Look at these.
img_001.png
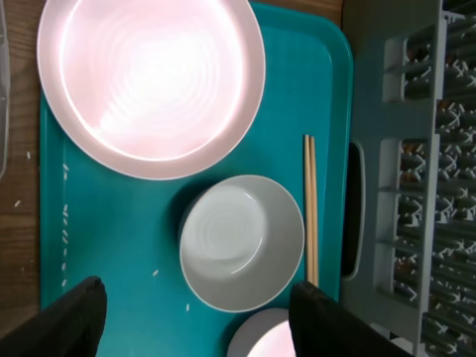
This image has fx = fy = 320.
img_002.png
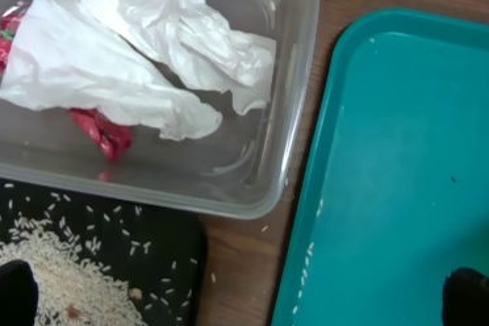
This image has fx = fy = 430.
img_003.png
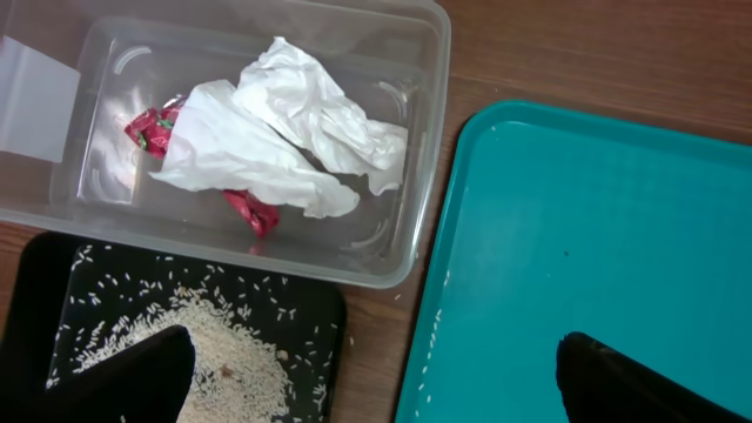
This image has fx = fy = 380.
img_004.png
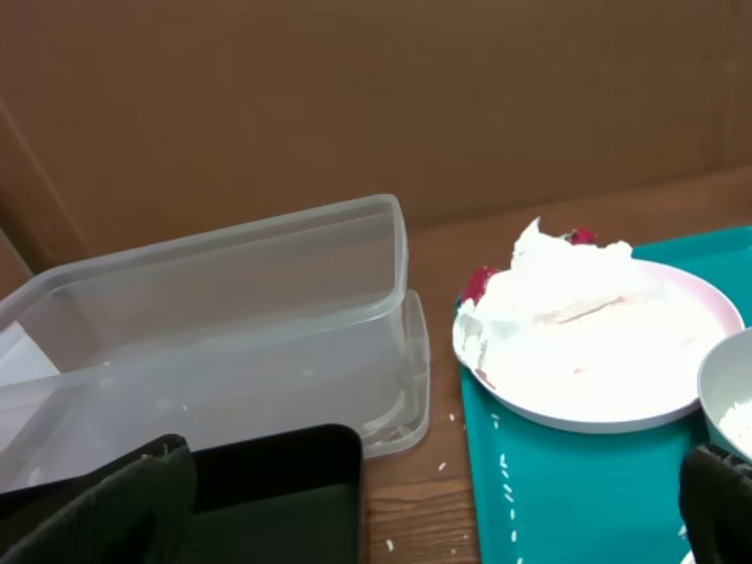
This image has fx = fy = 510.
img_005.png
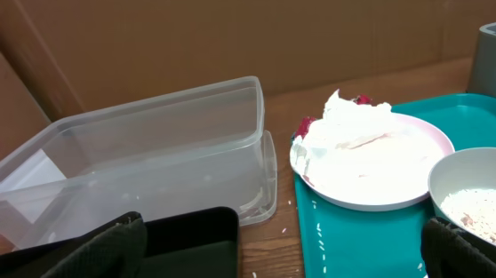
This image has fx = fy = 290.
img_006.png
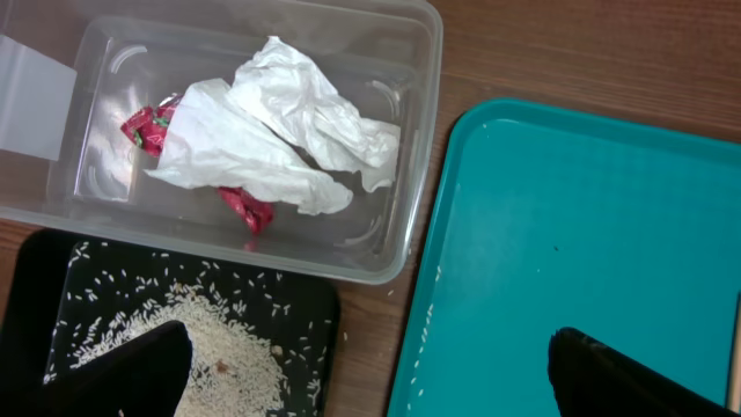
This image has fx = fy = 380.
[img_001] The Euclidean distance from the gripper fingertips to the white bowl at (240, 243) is 233 mm.
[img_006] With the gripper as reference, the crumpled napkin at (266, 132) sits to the left.
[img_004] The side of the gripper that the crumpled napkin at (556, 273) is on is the right.
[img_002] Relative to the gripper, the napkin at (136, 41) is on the left.
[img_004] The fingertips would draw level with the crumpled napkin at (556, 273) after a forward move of 276 mm.
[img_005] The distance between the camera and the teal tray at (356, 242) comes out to 273 mm.
